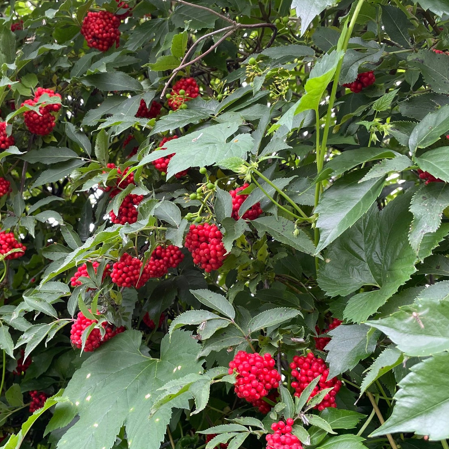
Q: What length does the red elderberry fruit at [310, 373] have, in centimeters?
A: My estimate is 5.3 centimeters.
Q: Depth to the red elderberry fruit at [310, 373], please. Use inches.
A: About 24.4 inches.
